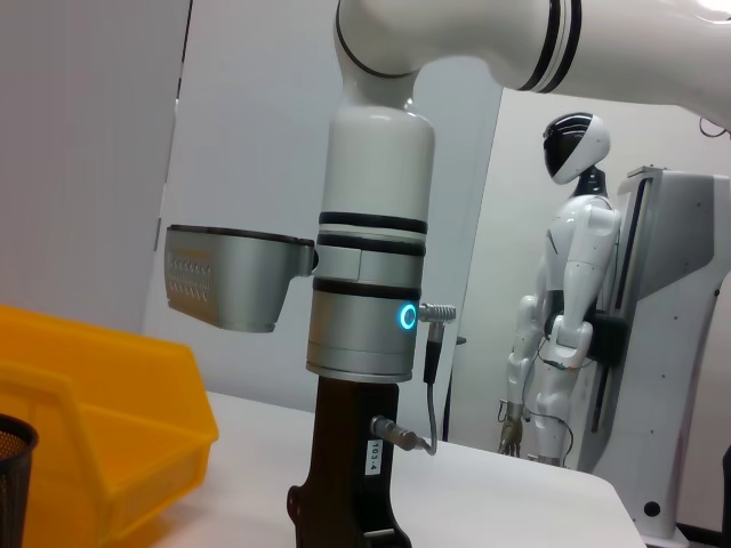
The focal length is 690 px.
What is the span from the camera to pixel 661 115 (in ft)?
8.142

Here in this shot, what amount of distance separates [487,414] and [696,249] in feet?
3.326

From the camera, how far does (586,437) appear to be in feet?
6.619

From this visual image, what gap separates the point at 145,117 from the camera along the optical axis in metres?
0.821

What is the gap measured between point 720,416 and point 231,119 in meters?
2.403

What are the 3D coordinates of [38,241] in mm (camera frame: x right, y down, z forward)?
(-305, -34, 671)

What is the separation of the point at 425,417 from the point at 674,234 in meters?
1.341

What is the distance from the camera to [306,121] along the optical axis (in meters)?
0.864

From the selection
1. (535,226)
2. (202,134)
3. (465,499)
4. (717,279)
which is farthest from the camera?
(535,226)

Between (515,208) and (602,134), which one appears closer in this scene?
(602,134)

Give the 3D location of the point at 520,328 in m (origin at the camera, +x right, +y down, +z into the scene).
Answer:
(0.544, 0.174, 2.339)

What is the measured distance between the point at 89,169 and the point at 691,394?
174.9cm

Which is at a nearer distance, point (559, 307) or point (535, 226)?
point (559, 307)

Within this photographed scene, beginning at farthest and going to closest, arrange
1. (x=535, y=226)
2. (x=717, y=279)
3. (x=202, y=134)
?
(x=535, y=226), (x=717, y=279), (x=202, y=134)

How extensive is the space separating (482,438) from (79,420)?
7.743 feet

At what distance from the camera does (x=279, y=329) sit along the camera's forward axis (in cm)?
88.3

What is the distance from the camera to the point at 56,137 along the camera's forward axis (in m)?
0.667

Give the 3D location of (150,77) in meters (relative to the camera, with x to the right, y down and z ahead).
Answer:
(-0.241, -0.232, 0.815)

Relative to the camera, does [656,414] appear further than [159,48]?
Yes

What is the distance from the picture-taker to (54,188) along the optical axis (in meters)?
0.682

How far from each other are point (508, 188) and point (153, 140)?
74.41 inches

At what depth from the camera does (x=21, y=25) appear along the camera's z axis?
1.951 feet

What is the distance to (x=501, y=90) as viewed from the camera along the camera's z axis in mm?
826
